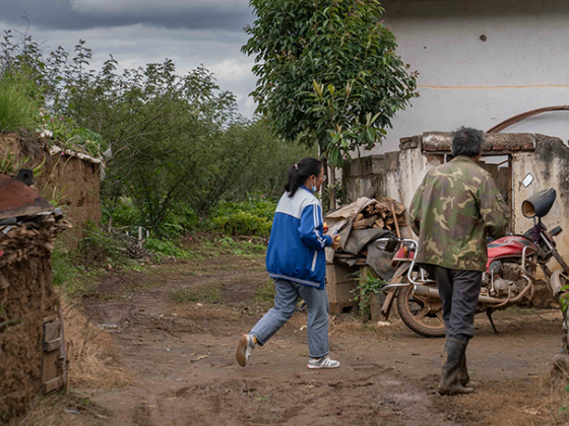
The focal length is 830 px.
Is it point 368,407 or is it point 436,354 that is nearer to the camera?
point 368,407

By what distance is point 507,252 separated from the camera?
29.0 ft

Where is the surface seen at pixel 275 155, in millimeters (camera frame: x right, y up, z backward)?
(-299, 2033, -29618)

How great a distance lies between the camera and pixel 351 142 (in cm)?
1146

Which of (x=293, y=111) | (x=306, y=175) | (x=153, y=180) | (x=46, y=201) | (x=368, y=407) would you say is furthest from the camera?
(x=153, y=180)

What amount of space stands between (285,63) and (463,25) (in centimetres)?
273

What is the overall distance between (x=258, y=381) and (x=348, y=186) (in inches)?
244

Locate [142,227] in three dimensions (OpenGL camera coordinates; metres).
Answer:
(-3.22, -0.34, -19.11)

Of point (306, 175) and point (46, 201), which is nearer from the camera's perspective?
point (46, 201)

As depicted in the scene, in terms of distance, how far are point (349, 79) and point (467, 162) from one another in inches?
197

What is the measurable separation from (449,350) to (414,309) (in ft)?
9.86

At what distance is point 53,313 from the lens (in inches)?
207

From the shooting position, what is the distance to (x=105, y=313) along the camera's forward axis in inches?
419

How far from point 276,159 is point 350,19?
19138mm

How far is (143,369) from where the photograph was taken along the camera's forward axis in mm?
7239

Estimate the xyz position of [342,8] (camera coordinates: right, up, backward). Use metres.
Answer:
(0.79, 2.77, -11.28)

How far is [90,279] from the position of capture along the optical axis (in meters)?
13.6

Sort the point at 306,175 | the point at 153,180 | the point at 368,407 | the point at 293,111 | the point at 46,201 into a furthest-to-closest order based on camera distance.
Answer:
the point at 153,180 → the point at 293,111 → the point at 306,175 → the point at 368,407 → the point at 46,201

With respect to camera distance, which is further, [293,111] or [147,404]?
[293,111]

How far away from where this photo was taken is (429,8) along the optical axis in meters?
12.2

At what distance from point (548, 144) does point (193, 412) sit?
22.0ft

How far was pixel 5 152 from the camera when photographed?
5582mm

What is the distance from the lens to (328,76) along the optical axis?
36.5 feet
